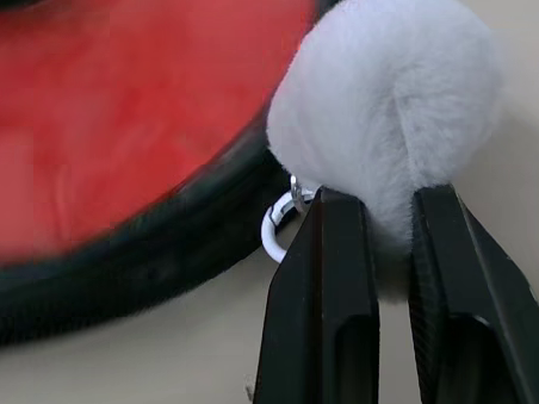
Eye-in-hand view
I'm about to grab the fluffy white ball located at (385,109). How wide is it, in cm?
3.6 cm.
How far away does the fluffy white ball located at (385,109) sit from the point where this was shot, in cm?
7.8 cm.
